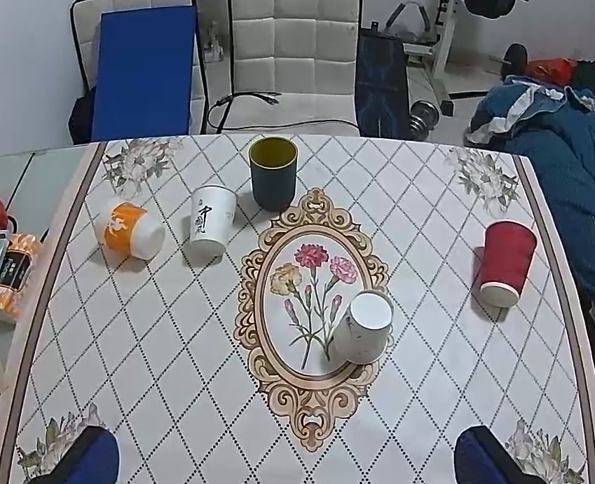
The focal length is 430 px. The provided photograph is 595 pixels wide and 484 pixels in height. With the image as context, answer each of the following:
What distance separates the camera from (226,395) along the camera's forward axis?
0.522 m

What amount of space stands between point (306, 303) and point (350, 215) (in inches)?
7.07

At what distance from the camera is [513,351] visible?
1.860ft

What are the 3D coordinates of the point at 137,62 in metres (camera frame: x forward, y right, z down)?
(1.161, -0.476, -0.561)

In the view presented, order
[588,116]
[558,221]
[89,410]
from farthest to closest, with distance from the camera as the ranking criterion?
[588,116], [558,221], [89,410]

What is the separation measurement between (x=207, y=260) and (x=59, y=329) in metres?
0.254

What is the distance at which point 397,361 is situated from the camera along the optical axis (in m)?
0.556

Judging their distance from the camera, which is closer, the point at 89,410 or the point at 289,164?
the point at 89,410

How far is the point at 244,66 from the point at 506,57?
195.2cm

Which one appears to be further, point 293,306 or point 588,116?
point 588,116

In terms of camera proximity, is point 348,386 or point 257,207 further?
point 257,207

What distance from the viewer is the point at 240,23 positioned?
1.234m

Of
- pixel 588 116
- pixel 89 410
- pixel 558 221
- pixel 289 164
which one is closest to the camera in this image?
pixel 89 410

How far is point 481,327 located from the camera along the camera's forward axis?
58.9cm

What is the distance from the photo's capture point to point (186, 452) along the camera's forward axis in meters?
0.474

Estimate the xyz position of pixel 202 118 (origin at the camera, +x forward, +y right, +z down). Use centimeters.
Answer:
(136.2, -30.8, -41.4)

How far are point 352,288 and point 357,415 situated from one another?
18.8cm

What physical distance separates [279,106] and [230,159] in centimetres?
67.0

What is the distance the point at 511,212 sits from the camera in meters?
0.730

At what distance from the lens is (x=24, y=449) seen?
1.476 feet

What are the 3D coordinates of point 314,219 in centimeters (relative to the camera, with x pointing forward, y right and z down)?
(69.6, 2.7, -3.6)

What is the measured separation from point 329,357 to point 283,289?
4.82 inches

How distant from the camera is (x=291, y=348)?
56.4cm
